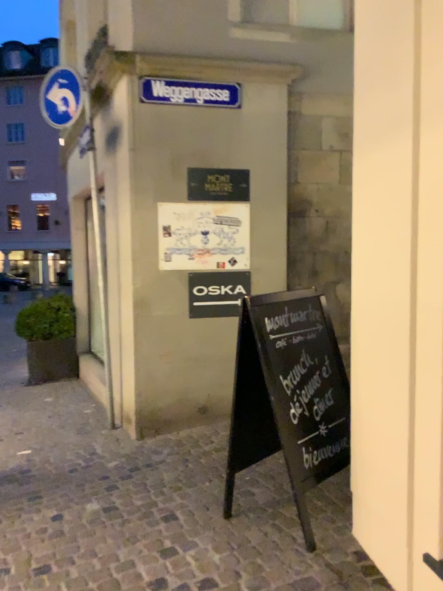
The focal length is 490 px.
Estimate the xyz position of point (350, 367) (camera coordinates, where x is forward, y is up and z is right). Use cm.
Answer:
(237, -38, 64)

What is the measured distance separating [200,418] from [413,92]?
326 cm

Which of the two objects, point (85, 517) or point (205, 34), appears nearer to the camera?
point (85, 517)

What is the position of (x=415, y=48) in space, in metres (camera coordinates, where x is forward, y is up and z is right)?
(1.78, 0.88, 0.71)

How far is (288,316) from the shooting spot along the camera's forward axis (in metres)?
2.62

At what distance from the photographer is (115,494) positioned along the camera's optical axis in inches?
119

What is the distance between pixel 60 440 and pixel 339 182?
3.41m

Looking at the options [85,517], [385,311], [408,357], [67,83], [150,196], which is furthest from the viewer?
[67,83]

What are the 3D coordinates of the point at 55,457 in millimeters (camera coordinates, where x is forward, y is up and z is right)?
(3795, -1312, -1290)

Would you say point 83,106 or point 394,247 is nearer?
point 394,247

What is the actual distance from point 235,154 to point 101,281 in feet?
6.02

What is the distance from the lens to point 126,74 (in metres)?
4.04

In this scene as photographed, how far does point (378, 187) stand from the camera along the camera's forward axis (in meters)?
2.06

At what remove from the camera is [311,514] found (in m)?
2.57

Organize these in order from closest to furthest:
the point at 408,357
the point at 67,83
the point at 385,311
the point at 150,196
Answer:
1. the point at 408,357
2. the point at 385,311
3. the point at 150,196
4. the point at 67,83

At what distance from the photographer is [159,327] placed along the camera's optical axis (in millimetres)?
4141

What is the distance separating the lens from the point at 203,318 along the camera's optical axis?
4223 millimetres

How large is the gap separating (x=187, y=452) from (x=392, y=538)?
6.25ft

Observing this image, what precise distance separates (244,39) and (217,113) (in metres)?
0.73

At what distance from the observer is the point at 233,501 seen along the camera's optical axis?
9.03ft

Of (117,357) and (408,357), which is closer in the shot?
(408,357)

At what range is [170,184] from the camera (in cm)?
409

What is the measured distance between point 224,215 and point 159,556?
8.88 feet
